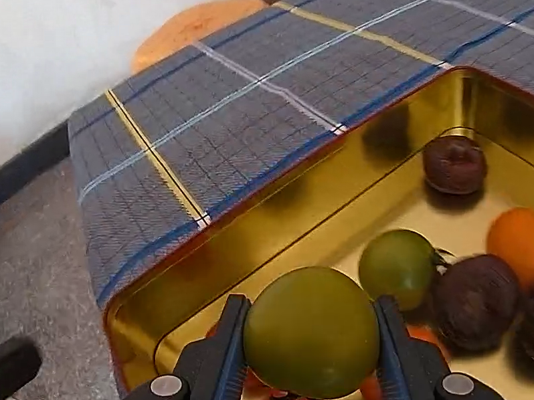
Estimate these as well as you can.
Q1. Is the dark wrinkled fruit @ column 477, row 295 at a smaller or larger distance from the camera than the green tomato @ column 310, row 325? Pick closer or farther.
A) farther
B) closer
A1. A) farther

Q2. Pick right or left: which side of the green tomato @ column 310, row 325 is the dark wrinkled fruit @ column 477, row 295 on in the image?
A) left
B) right
A2. B) right

Q3. Is the green tomato @ column 310, row 325 over 0.016 meters wide?
A) Yes
B) No
A3. A) Yes

